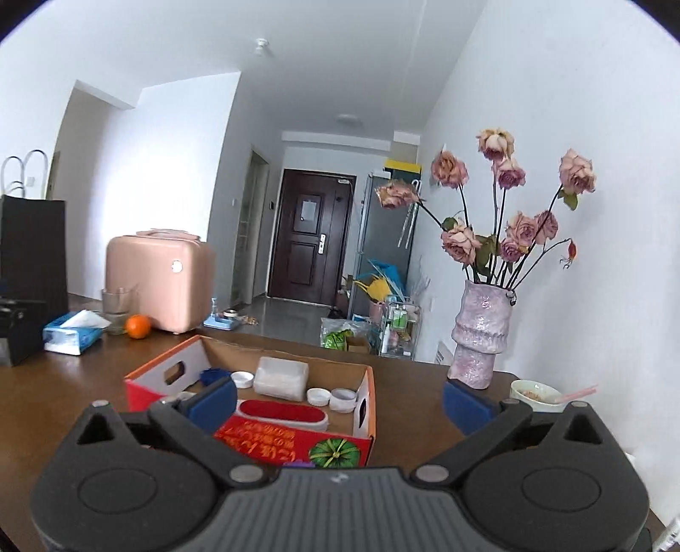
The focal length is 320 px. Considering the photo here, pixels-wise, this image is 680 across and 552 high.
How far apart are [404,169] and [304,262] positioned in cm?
235.6

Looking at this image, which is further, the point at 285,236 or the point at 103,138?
the point at 285,236

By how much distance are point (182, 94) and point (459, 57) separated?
2697 mm

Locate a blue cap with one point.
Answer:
(212,375)

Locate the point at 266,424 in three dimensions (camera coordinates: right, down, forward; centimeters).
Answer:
(-8.4, 13.1, 32.7)

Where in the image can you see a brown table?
(84, 408)

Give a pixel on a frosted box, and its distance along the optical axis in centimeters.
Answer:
(280, 377), 50.4 centimeters

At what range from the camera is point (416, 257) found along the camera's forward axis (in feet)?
9.277

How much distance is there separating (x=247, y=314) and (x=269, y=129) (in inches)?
99.16

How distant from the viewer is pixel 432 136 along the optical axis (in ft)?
8.469

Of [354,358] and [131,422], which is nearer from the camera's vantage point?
[131,422]

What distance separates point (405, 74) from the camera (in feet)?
7.157

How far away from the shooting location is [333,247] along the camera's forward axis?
4.883 meters

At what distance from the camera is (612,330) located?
0.431 meters

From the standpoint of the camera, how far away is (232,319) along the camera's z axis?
10.395 feet

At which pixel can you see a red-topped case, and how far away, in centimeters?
(282,414), 41.8 centimeters

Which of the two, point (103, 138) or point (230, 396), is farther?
point (103, 138)

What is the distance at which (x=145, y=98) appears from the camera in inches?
97.47

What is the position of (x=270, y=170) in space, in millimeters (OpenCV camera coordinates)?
(-1024, -1972, 4179)

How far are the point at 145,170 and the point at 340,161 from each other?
117.26 inches

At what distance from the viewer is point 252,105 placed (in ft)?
9.685
